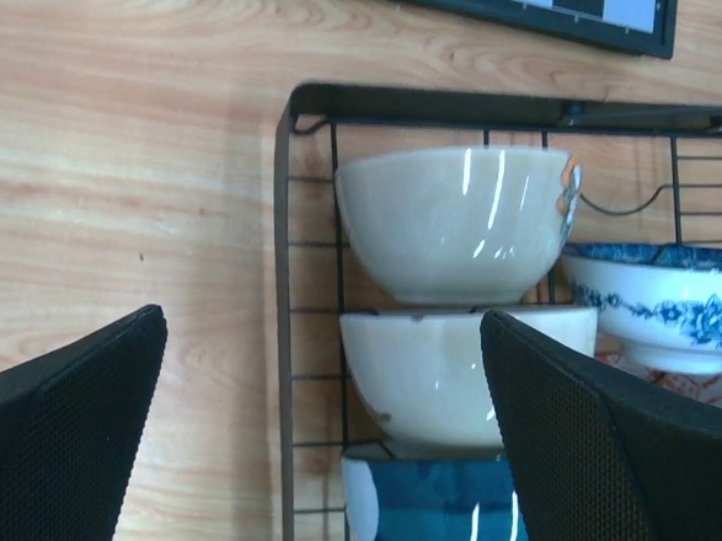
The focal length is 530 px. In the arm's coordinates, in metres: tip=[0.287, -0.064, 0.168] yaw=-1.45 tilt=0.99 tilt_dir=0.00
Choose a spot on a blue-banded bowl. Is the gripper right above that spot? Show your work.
Blue-banded bowl: pixel (695, 304)
Going straight down, the gripper lands at: (273, 312)
Gap right in the image: about 0.167 m
Gap up in the image: about 0.008 m
Image right, in the arm's axes = (cos(yaw), sin(yaw)) = (cos(-1.45), sin(-1.45)) = (0.121, -0.993)
Image up, in the arm's axes = (-sin(yaw), cos(yaw)) = (0.993, 0.121)
Move = gap right * image right + gap up * image up = 0.167 * (0.121, -0.993) + 0.008 * (0.993, 0.121) = (0.028, -0.165) m
Target = tip + move = (0.287, -0.064) + (0.028, -0.165) = (0.315, -0.229) m
Distance to move = sqrt(0.028^2 + (-0.165)^2) = 0.167 m
Lined up (within 0.02 m)? 0.167 >= 0.02, so no
